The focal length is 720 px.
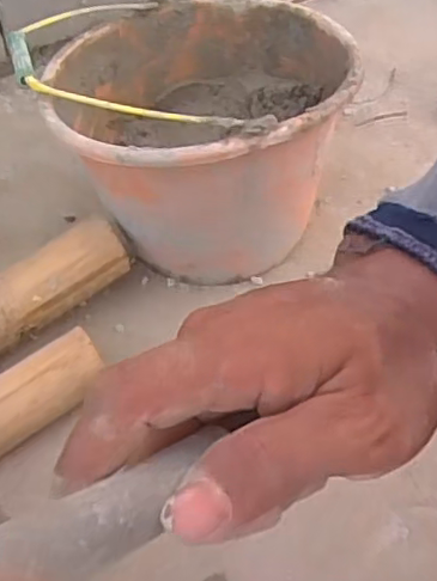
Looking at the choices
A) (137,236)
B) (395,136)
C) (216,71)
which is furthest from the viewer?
(395,136)

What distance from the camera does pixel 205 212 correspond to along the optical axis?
2.212 feet

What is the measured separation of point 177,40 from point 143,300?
30.0 cm

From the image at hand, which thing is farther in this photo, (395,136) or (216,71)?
(395,136)

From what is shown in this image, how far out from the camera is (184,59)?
2.664 feet

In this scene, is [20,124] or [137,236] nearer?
[137,236]

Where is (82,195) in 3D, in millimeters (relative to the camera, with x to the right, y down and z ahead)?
(-173, -123, 906)

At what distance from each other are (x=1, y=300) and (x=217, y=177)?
23.1 cm

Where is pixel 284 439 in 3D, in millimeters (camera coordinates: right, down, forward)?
(20, 43, 219)

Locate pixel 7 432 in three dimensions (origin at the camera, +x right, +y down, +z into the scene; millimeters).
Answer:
(-176, 116, 629)

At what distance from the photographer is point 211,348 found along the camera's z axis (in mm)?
224

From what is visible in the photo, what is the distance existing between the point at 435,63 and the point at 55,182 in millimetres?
589

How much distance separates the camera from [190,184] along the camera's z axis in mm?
651

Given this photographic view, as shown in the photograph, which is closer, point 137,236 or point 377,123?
point 137,236

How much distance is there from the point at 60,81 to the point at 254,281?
0.960 feet

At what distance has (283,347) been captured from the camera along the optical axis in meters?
0.230

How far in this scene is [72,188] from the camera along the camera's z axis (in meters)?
0.922

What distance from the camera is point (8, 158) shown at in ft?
3.133

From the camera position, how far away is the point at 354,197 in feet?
2.758

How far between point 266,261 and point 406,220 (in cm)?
47.1

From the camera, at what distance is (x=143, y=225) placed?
71.6 centimetres

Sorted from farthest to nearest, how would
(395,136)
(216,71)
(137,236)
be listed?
(395,136) → (216,71) → (137,236)

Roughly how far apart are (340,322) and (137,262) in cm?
56.9
